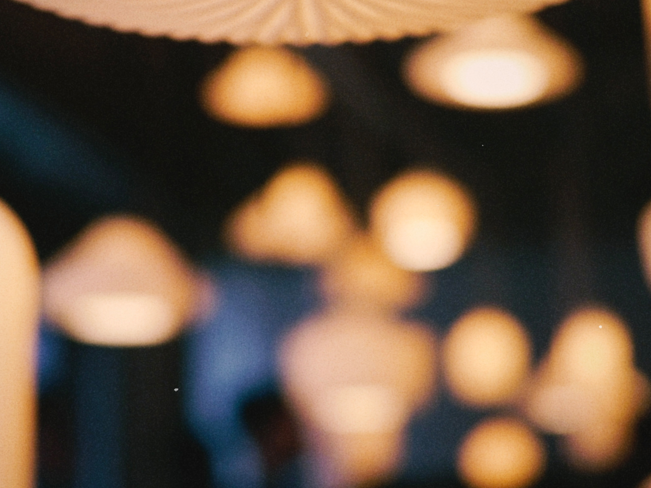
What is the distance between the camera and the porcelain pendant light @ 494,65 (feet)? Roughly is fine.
7 ft
